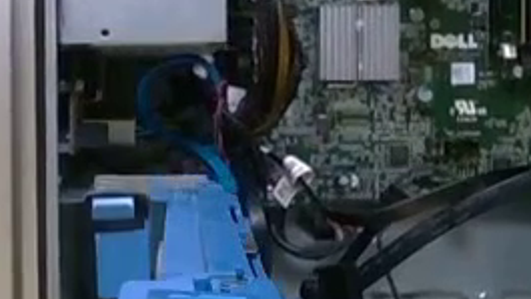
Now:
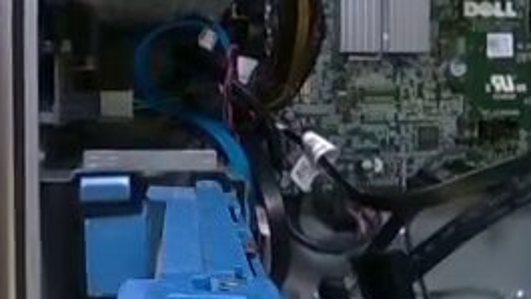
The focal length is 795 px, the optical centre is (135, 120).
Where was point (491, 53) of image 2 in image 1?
[455, 80]
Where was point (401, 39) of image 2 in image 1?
[374, 68]
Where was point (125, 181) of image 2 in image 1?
[130, 202]
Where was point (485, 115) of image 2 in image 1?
[450, 136]
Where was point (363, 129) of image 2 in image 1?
[341, 148]
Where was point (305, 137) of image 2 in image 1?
[285, 160]
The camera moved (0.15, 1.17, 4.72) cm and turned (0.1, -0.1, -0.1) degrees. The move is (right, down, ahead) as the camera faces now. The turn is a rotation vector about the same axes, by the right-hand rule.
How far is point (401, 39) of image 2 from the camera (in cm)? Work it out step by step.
In image 1: (374, 68)
Lens distortion: small
With the camera's turn undone = (374, 68) rotated by (-0.1, 0.1, 0.1) degrees = (376, 70)
Disparity in y = 70 - 39 = 31 px
Pixels from centre = 70 - 120 = -50 px
Depth = (focal length * move down - pixels from centre * move ahead) / disparity = (795 * 1.17 - (-50) * 4.72) / 31 = (930.15 - (-236)) / 31 = 1166.15 / 31 = 37.6 cm
